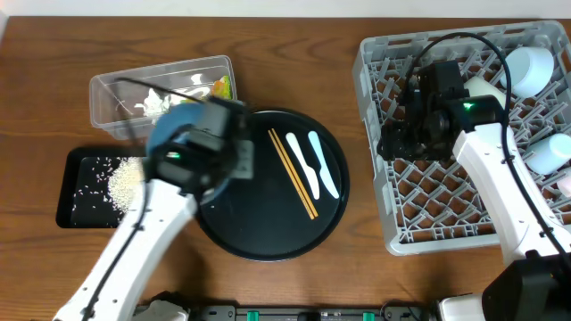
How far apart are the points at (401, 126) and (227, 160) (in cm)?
30.9
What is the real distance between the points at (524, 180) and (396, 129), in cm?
26.3
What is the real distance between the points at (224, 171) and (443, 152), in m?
0.389
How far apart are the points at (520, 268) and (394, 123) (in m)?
0.350
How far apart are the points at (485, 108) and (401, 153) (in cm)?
18.7
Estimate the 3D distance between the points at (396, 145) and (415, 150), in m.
0.032
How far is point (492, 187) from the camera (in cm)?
48.1
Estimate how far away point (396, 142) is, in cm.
70.3
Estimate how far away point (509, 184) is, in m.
0.467
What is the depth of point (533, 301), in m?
0.412
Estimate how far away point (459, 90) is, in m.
0.599
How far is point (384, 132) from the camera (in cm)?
72.4
